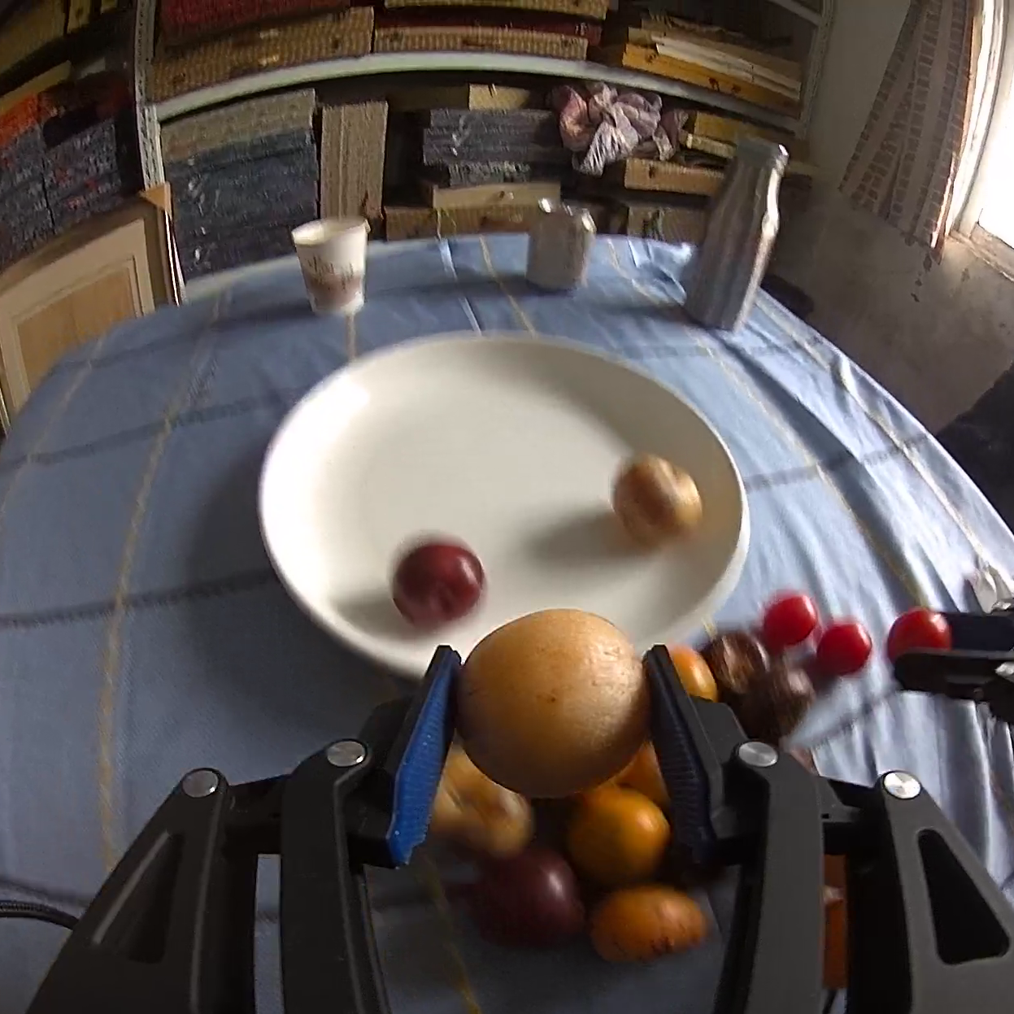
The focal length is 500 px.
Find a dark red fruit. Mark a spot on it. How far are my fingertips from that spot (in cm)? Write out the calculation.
Where the fingertips would meet: pixel (549, 667), depth ≈ 13.1 cm
Dark red fruit: pixel (437, 577), depth ≈ 19.3 cm
Forward = object depth - fingertip depth = 19.3 - 13.1 = 6.2 cm
Right of the fingertips ≈ -4.4 cm
Down from the fingertips ≈ -1.9 cm
Distance = √(forward² + right² + down²) = √(6.2² + (-4.4)² + (-1.9)²) = 7.8 cm
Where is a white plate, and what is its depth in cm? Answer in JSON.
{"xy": [496, 441], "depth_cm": 30.2}
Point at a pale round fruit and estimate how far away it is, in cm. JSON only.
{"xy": [554, 684], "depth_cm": 10.1}
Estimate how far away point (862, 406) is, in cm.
40.6
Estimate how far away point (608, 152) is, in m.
0.989
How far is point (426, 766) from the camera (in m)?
0.081
